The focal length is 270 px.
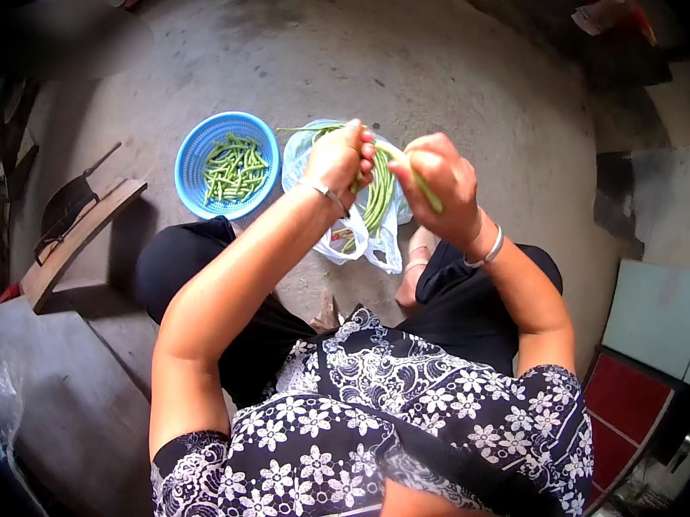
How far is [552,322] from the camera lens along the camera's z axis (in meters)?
0.246

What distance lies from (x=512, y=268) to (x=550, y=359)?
128mm

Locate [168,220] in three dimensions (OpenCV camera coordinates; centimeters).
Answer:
(-50.3, -10.7, 62.7)

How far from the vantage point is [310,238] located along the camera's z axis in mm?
244

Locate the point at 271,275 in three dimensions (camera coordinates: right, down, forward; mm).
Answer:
(-66, 15, 232)

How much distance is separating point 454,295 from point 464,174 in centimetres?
24.0

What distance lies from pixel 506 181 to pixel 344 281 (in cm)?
66.4

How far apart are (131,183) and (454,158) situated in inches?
31.72

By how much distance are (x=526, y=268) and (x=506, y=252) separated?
35mm

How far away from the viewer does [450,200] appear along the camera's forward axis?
0.657 ft

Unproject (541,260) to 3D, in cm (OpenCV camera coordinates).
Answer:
(30.9, 0.5, 33.2)

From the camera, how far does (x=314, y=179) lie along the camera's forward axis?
0.748 feet

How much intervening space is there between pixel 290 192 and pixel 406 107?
25.80 inches

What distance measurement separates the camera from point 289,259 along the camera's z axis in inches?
9.43

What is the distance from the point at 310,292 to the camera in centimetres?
71.2

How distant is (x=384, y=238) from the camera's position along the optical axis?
2.155ft

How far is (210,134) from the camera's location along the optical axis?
1.897ft

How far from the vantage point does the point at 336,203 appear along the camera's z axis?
0.782 feet
